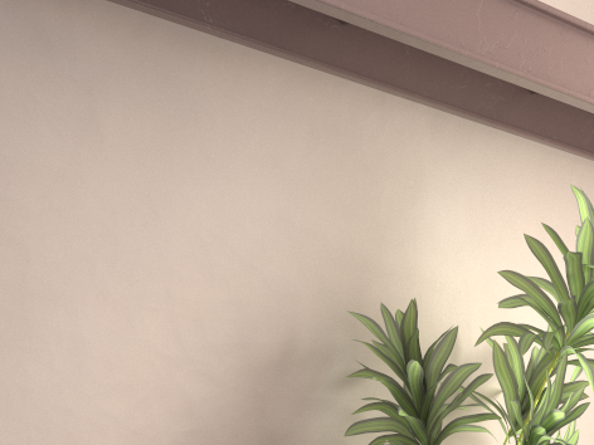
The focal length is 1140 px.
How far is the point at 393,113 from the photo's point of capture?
13.6ft

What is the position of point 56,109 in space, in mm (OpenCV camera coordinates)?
(-664, -286, 3492)

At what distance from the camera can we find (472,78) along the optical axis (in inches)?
170

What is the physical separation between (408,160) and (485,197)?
15.3 inches

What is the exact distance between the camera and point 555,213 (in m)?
4.63

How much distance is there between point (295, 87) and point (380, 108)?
35cm

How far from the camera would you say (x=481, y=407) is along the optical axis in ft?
14.7

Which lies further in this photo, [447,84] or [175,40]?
[447,84]

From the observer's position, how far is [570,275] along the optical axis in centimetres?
382

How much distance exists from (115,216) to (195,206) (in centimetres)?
27

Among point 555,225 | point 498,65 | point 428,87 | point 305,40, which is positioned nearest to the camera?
point 498,65

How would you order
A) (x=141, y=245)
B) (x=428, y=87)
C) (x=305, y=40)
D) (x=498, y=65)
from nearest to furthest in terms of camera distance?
(x=498, y=65) → (x=141, y=245) → (x=305, y=40) → (x=428, y=87)

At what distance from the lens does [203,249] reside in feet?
12.3

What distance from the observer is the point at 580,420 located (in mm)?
4807

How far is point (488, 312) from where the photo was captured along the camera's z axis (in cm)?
446

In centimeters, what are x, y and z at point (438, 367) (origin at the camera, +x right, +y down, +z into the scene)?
(47, 47, 389)

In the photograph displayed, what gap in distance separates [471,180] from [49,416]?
5.87 ft

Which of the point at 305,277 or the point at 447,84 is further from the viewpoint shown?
the point at 447,84

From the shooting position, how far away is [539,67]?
355 cm

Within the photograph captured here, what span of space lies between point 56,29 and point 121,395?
103 cm

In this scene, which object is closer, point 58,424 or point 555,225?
point 58,424

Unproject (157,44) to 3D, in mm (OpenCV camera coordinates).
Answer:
(-393, -480, 3663)

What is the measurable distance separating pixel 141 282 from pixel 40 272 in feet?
1.04
